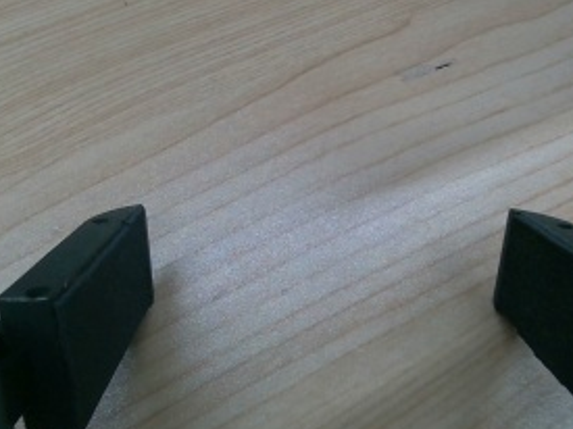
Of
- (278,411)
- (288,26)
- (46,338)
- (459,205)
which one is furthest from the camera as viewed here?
(288,26)

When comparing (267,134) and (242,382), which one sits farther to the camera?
(267,134)

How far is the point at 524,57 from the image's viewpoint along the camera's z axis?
5.47 inches

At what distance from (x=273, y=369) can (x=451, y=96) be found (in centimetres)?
9.1

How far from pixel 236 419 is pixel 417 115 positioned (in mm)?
91

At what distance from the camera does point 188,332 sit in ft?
0.33

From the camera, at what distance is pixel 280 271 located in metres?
0.11

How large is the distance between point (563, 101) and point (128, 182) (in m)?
0.12

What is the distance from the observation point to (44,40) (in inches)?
5.47

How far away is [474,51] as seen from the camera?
14.0 cm

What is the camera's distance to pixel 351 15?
146 millimetres

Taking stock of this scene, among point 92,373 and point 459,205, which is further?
point 459,205

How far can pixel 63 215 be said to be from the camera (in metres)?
0.11

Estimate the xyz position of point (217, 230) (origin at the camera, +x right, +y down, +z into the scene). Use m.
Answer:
(-0.017, 0.004, 0.110)

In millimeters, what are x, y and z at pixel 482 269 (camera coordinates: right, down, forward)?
(46, 13, 107)

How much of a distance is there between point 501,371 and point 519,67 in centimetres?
9.1

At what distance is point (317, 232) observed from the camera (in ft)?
0.36

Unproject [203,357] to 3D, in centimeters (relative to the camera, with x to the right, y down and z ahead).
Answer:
(-1.8, 3.1, 9.7)

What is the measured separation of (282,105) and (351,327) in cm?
6.5

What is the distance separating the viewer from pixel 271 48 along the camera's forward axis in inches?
5.47

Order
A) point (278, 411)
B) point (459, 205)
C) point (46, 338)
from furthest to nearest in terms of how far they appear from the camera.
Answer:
point (459, 205) > point (278, 411) > point (46, 338)

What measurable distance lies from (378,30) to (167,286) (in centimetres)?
10.2
